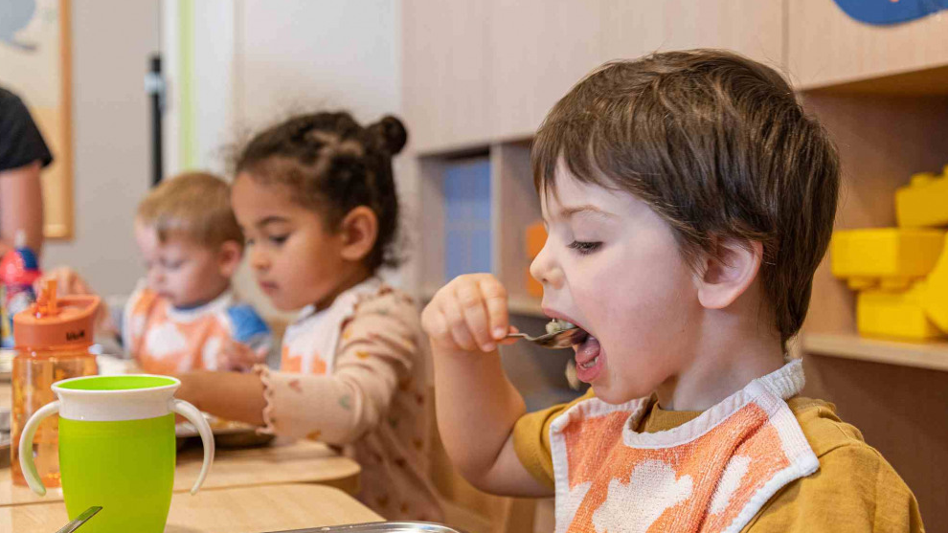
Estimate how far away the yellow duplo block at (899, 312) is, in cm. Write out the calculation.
Edge pixels: (856, 328), (941, 331)
Physical span ~ 13.0 cm
Span in the image = sqrt((941 - 856)**2 + (331 - 328)**2) = 85 px
Focal length ~ 1040 px
Distance from the camera = focal length * physical span / span in the image = 1040 * 13.0 / 85 = 159.1 cm
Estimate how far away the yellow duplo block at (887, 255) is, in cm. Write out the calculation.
Edge pixels: (829, 248), (941, 252)
Physical span ~ 17.0 cm
Span in the image = sqrt((941 - 829)**2 + (252 - 248)**2) = 112 px
Distance from the camera = focal length * physical span / span in the image = 1040 * 17.0 / 112 = 157.9 cm
